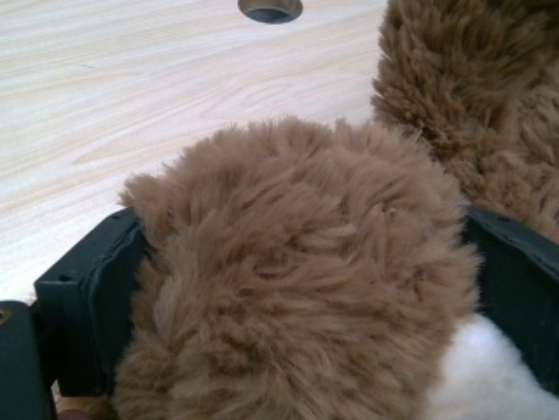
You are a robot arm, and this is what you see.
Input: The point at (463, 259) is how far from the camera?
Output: about 9 cm
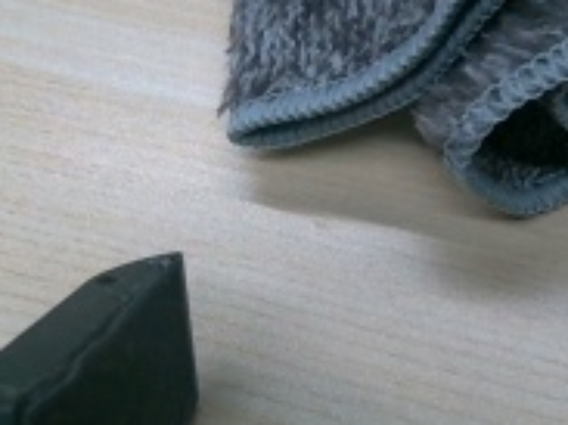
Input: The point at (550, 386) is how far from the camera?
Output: about 9 cm
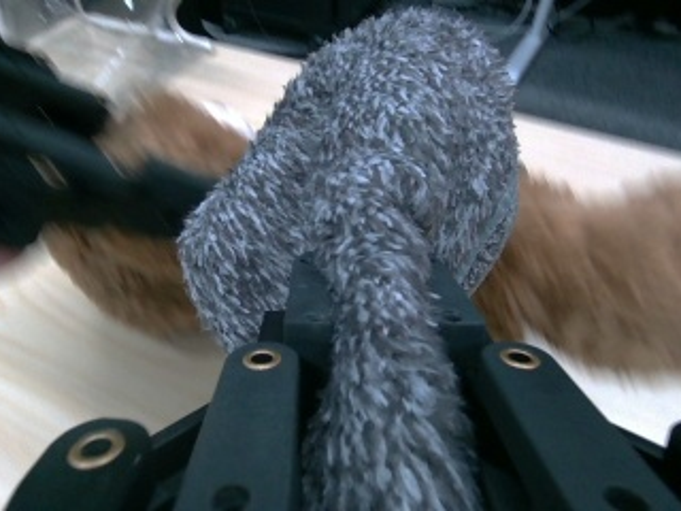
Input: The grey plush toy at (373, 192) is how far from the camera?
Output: about 9 cm
